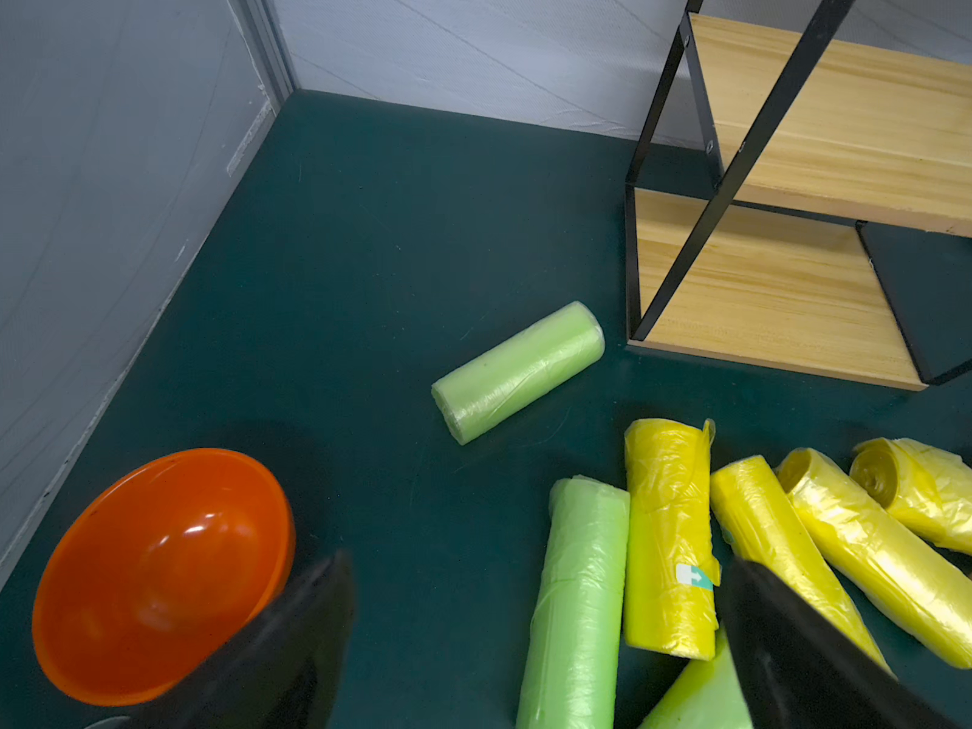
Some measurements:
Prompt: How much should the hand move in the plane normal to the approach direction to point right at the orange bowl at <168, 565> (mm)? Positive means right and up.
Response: (-218, -123)

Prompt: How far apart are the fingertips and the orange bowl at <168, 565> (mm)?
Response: 268

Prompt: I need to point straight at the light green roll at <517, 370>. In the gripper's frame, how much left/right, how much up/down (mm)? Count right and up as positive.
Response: (-19, -60)

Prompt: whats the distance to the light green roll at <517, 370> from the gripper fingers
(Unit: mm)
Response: 214

